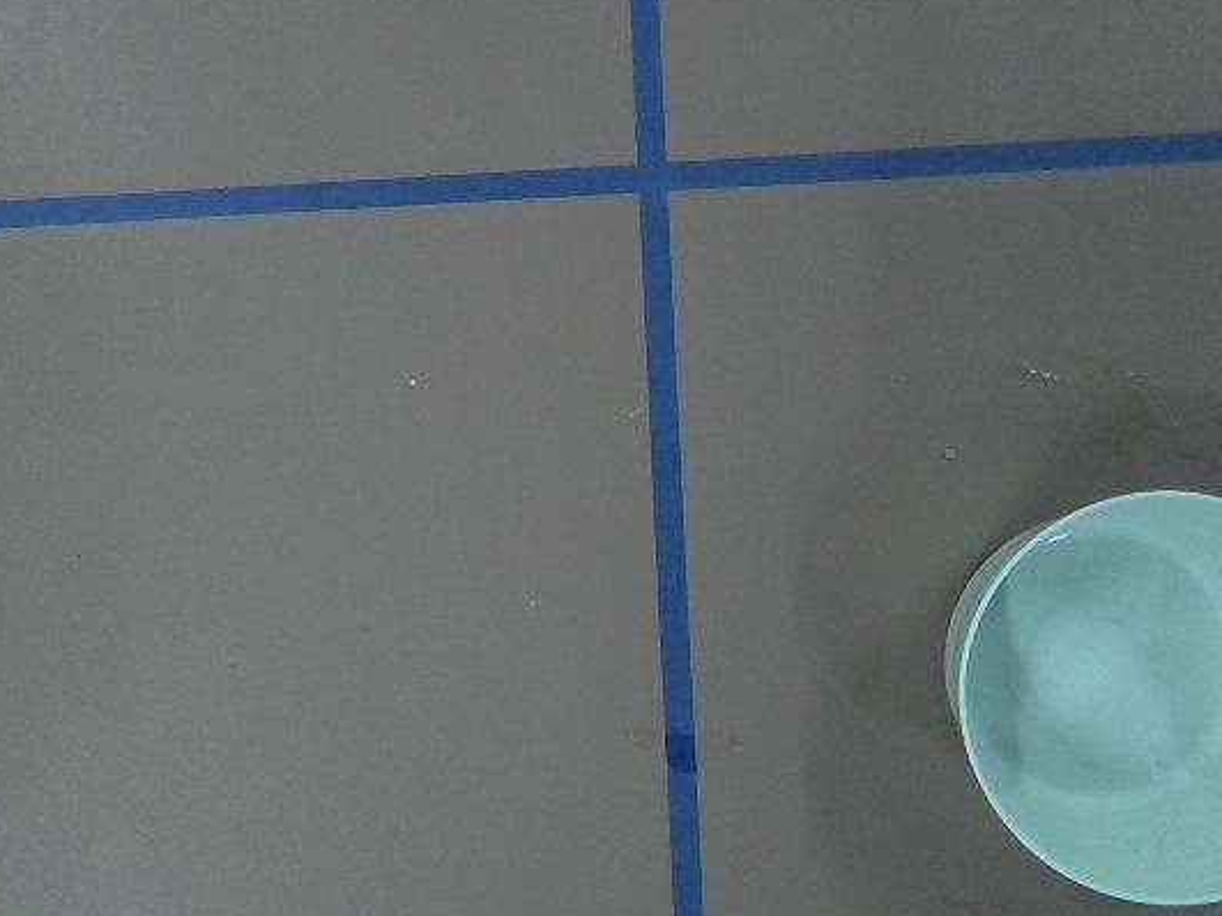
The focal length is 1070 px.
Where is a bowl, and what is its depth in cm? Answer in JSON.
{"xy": [1108, 723], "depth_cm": 35.5}
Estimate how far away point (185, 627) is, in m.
0.381
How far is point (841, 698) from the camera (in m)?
0.365
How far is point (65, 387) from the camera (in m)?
0.385
